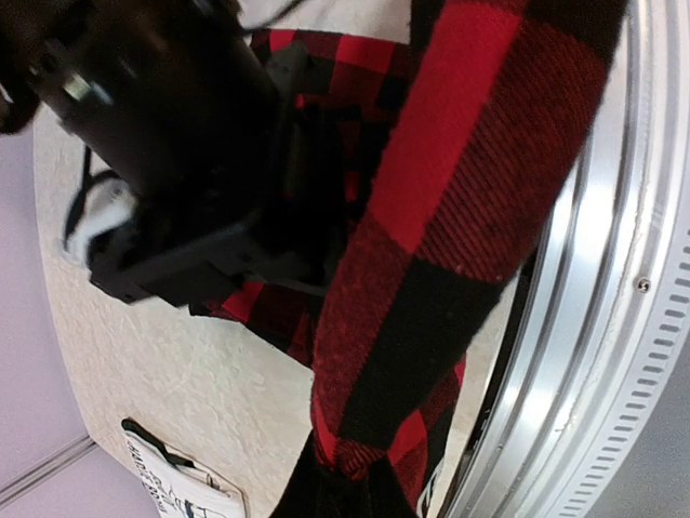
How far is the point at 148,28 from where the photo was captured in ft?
0.210

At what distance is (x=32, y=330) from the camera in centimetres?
51.7

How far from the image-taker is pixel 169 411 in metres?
0.428

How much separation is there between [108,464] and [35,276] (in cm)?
44.2

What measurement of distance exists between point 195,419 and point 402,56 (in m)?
0.444

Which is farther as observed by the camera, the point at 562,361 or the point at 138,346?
the point at 138,346

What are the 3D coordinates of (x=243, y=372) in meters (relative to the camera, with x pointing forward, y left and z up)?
(0.343, 0.100, -0.112)

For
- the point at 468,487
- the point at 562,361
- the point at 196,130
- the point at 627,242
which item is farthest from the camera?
the point at 468,487

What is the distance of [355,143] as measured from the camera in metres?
0.225

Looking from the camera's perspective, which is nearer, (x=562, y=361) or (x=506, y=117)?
(x=506, y=117)

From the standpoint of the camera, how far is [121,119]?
7.5 centimetres

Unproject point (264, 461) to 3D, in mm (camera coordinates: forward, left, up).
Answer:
(373, 92, -232)

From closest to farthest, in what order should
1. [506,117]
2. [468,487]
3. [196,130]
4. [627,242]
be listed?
[506,117], [196,130], [627,242], [468,487]

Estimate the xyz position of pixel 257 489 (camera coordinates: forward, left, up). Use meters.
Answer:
(0.397, 0.110, -0.293)

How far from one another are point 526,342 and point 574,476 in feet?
0.477

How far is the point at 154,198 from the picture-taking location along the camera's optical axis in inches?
3.81

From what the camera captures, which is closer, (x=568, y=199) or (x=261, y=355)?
(x=568, y=199)

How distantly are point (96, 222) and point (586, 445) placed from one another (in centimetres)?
34.3

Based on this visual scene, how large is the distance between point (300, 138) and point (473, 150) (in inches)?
2.27

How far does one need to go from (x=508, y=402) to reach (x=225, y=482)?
1.254ft

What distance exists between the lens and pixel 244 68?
86 mm

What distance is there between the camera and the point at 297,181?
9.2 centimetres

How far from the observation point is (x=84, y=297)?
0.455 m
